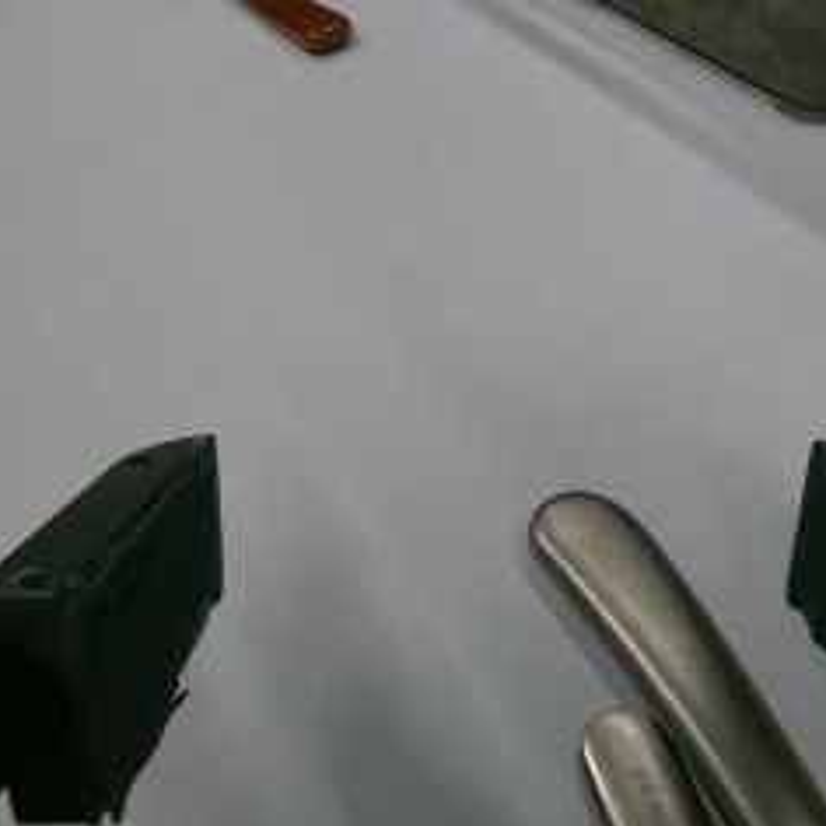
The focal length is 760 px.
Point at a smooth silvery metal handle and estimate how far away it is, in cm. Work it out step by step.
Location: (596, 551)
Opposite edges: (649, 702), (726, 647)
Span in pixels = √((726 − 649)² + (702 − 647)²) = 95 px
True span ≈ 1.4 cm
Depth = focal length × true span / span in pixels = 760 × 1.4 / 95 = 11.2 cm
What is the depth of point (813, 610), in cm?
10.0
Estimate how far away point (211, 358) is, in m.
0.16
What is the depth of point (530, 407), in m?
0.15
